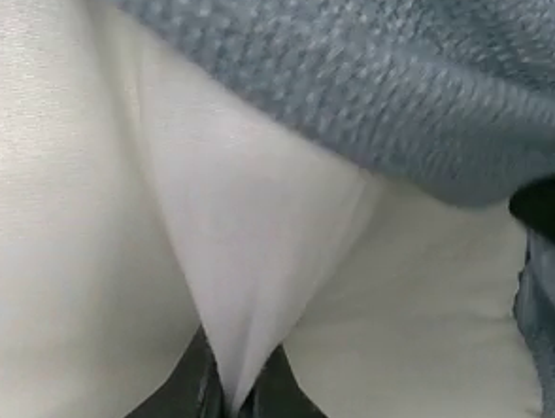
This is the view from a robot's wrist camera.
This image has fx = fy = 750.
Assess if the spot at column 416, row 356 is at a larger distance from the camera than the spot at column 33, row 258.
[a] Yes [b] No
a
So how far away from us is the spot at column 125, row 76 in this picture?
[a] 111 millimeters [b] 187 millimeters
b
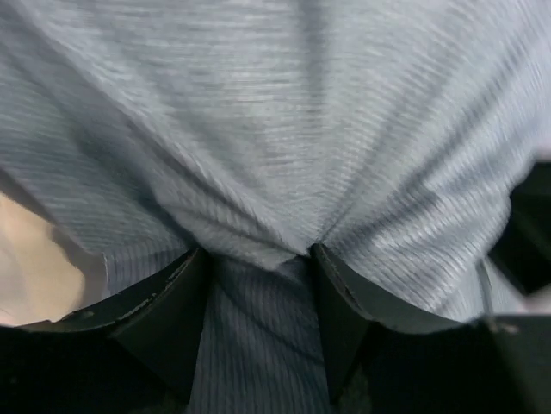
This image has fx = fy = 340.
Assess if the spot at column 484, row 184 is at a larger distance from the camera than the spot at column 333, row 379.
[a] No [b] Yes
b
So how far away from us is the spot at column 337, row 385 in this picture?
[a] 95 millimeters [b] 399 millimeters [c] 247 millimeters [d] 153 millimeters
a
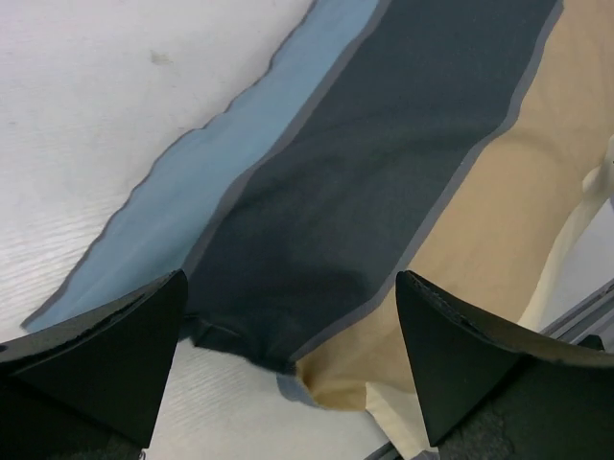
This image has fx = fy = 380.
Assess if the spot at column 279, row 192 is at a larger distance from the camera than the spot at column 568, row 347.
[a] Yes [b] No
a
So how far away from us is the spot at column 606, row 246 in this picture?
[a] 311 millimeters [b] 591 millimeters
b
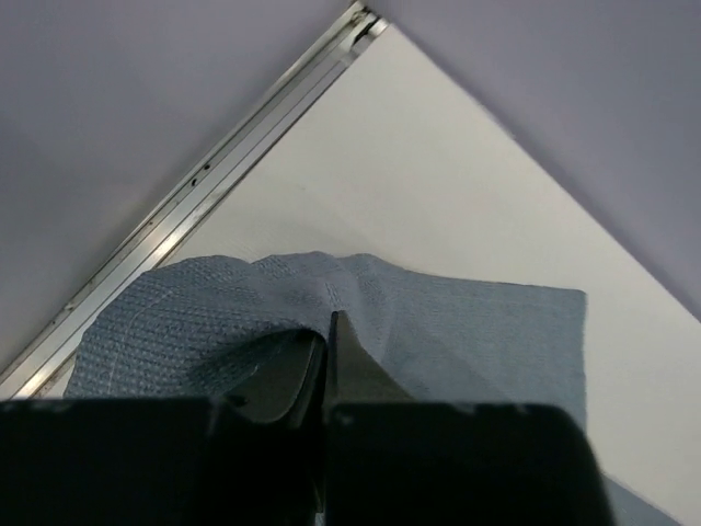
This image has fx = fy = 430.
Assess if the spot at column 229, row 236 is at a larger distance from the camera than the spot at column 520, row 118.
[a] No [b] Yes
a
So how far away from us is the spot at column 533, row 77 in this picture?
[a] 382 millimeters [b] 256 millimeters
a
